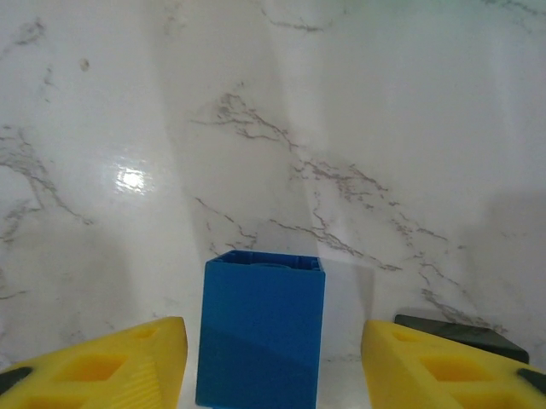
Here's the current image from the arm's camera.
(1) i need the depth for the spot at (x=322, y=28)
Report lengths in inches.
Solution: Approximately 4.7 inches.
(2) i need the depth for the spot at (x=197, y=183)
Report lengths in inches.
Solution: Approximately 4.8 inches.
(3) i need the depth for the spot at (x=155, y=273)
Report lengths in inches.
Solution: Approximately 4.8 inches.
